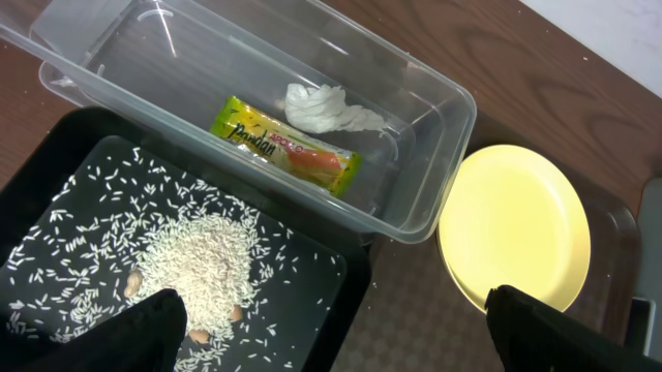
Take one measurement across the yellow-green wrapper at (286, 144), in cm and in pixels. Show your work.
Physical size ≈ 13.4 cm
Edge pixels: (220, 111), (353, 178)
Size in pixels = √((353 - 220)² + (178 - 111)²) = 149 px
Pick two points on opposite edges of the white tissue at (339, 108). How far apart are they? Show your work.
Physical size ≈ 8.3 cm
Edge pixels: (284, 107), (371, 110)
Size in pixels = √((371 - 284)² + (110 - 107)²) = 87 px
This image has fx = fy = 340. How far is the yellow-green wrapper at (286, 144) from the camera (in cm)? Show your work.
Distance from the camera = focal length · physical size / size in pixels = 340 · 13.4 / 149 = 30.6 cm
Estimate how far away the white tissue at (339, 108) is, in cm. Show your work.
Distance from the camera = focal length · physical size / size in pixels = 340 · 8.3 / 87 = 32.4 cm
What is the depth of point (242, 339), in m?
0.283
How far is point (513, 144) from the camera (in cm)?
38.5
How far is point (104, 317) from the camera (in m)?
0.262
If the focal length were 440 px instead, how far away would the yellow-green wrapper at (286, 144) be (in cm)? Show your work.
Distance from the camera = focal length · physical size / size in pixels = 440 · 13.4 / 149 = 39.6 cm
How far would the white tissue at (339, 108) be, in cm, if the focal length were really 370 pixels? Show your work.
Distance from the camera = focal length · physical size / size in pixels = 370 · 8.3 / 87 = 35.3 cm
